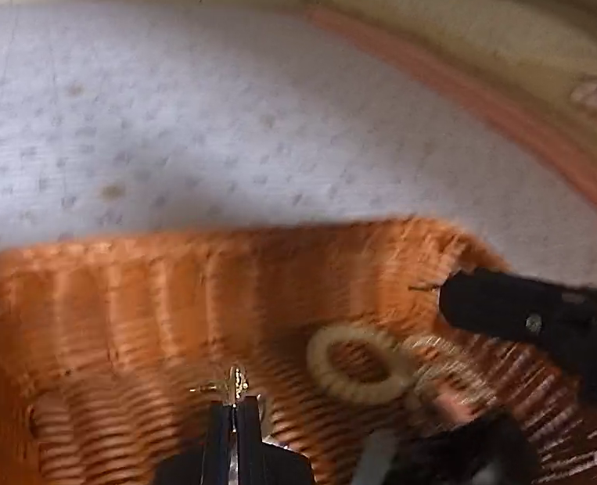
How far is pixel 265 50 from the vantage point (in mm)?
839

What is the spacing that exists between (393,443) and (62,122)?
0.403 meters

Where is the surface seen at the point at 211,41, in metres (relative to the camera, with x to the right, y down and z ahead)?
(-0.145, -0.363, 0.803)

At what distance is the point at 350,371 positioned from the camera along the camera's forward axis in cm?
22.8

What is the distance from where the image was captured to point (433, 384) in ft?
0.740

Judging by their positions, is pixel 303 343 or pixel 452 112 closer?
pixel 303 343

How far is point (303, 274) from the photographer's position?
0.246 m

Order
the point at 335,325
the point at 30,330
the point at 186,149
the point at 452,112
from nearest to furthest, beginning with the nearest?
the point at 30,330 → the point at 335,325 → the point at 186,149 → the point at 452,112

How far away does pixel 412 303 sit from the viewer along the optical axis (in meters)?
0.292

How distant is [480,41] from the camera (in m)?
0.885

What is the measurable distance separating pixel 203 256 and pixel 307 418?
8.7 centimetres

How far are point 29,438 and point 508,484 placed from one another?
0.179 metres

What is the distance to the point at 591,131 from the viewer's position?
676 mm

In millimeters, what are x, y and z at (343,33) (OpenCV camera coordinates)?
(134, -564, 1211)

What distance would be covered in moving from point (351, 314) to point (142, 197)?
17.5cm

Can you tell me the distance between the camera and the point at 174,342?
0.722 ft

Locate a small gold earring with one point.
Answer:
(235,383)

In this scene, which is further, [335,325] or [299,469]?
[335,325]
